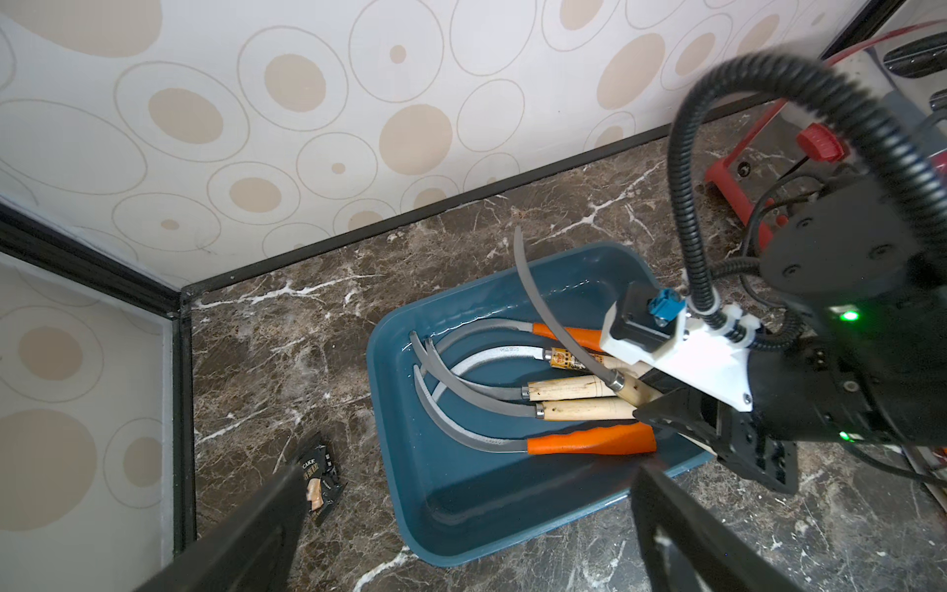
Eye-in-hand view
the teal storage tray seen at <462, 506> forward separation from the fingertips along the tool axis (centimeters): 16.9
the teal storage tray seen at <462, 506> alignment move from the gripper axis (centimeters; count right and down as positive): [-0.8, 27.8]
